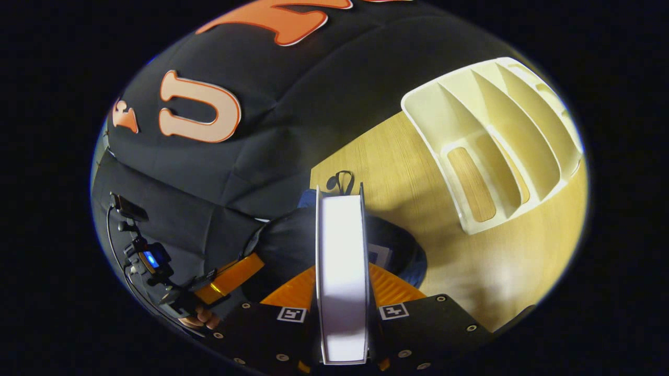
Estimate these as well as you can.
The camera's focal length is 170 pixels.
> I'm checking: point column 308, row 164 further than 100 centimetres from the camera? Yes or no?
no
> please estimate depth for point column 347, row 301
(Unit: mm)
94 millimetres.
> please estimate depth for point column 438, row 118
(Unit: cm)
It's 24.3 centimetres away.
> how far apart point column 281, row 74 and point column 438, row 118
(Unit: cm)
33.2 centimetres
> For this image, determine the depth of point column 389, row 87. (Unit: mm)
I'd say 330 millimetres.
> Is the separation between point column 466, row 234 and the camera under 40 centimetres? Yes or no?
yes
